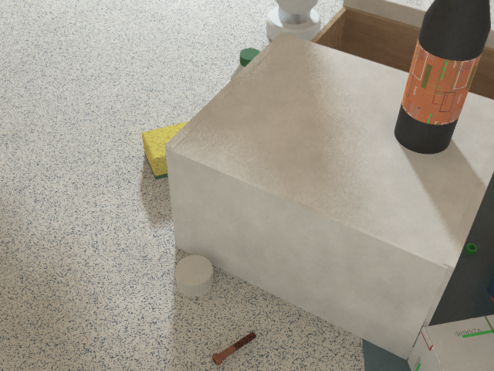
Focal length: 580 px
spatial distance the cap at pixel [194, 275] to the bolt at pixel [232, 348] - 9.8 centimeters
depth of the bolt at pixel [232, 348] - 62.2 centimeters
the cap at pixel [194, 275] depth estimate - 67.2 centimeters
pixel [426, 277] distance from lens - 52.9 centimeters
